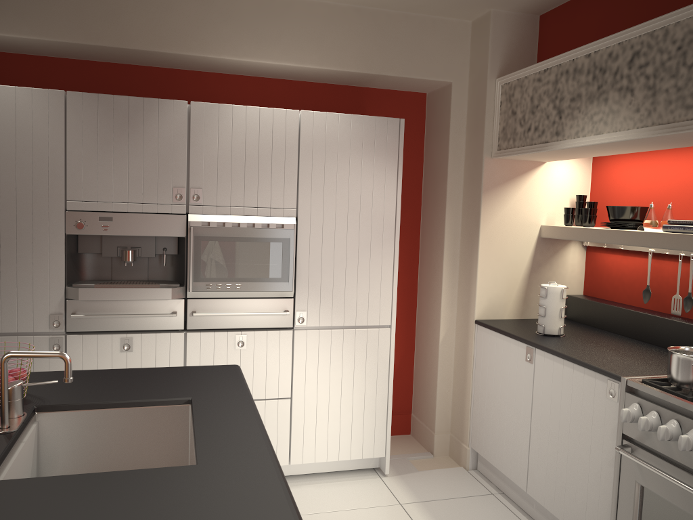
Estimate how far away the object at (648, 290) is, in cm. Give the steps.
Endpoints: (680, 252), (673, 314)
True size ≈ 35.8 cm
Size in the image = √((680 − 673)² + (314 − 252)²) = 62 px
Focal length ≈ 600 px
Depth = focal length × true size ÷ size in the image = 600 × 35.8 ÷ 62 = 346.5 cm
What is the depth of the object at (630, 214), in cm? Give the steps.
Endpoints: (607, 213), (646, 214)
True size ≈ 23.0 cm
Size in the image = √((646 − 607)² + (214 − 213)²) = 39 px
Depth = focal length × true size ÷ size in the image = 600 × 23.0 ÷ 39 = 353.8 cm
